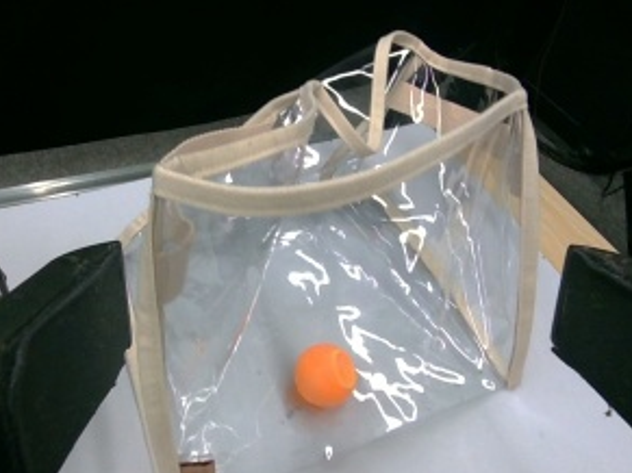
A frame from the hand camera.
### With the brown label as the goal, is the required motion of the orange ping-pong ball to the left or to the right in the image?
left

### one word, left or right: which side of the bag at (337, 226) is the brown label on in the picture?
left

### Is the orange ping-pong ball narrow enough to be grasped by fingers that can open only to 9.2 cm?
yes

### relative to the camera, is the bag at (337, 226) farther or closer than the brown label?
farther

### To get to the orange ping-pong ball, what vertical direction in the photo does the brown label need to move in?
up

